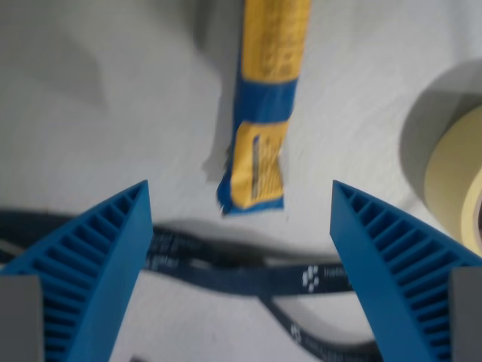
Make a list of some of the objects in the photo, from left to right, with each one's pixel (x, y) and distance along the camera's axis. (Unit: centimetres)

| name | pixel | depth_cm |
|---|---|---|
| black lanyard | [193, 260] | 28.6 |
| blue and yellow tube | [274, 33] | 21.5 |
| beige tape roll | [453, 184] | 24.9 |

